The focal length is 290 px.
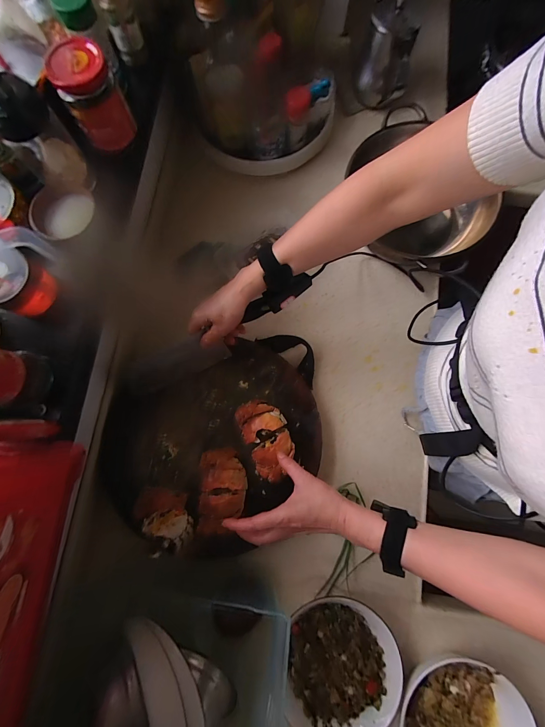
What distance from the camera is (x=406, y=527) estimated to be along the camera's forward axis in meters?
0.320

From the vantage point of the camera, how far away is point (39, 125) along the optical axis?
0.316 meters

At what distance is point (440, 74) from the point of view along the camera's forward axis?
62.5 cm

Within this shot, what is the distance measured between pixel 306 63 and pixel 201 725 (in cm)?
104.7

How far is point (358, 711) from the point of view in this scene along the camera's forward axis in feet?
1.310

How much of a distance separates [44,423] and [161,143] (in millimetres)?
478

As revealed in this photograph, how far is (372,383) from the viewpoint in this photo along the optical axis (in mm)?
529

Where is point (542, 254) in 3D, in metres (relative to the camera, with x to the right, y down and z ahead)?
(0.171, -0.069, 0.187)

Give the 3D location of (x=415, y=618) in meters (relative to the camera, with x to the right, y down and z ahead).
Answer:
(0.224, 0.400, 0.461)

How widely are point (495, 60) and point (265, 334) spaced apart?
0.736 m

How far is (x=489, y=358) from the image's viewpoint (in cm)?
21.7

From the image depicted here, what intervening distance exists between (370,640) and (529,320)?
486mm

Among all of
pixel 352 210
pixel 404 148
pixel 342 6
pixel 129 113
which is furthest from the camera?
pixel 342 6

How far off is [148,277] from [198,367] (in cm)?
17.7

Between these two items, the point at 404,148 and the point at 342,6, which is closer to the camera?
the point at 404,148

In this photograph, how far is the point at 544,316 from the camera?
0.598ft

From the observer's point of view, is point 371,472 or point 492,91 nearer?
point 492,91

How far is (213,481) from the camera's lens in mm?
423

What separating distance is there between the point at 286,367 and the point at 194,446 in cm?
19.4

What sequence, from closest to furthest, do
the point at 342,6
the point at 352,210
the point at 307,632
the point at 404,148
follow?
1. the point at 404,148
2. the point at 352,210
3. the point at 307,632
4. the point at 342,6

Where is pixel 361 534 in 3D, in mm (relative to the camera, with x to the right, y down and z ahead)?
(101, 193, 332)

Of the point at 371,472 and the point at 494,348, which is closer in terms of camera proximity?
the point at 494,348

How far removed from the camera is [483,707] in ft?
1.393
